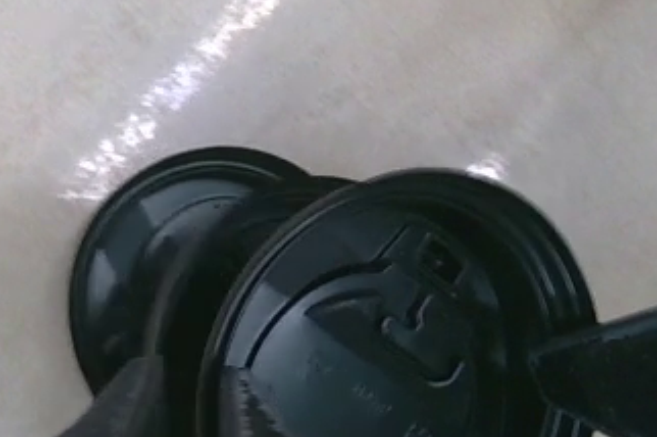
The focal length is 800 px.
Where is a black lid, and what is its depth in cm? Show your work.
Location: (176, 199)
Opposite edges: (71, 332), (243, 147)
Size in pixels = √((243 - 71)² + (332 - 147)²) = 253 px
True size ≈ 7.3 cm
Distance = focal length · true size / size in pixels = 800 · 7.3 / 253 = 23.1 cm
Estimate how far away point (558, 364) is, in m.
0.170
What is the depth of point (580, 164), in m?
0.278
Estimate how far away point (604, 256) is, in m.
0.282
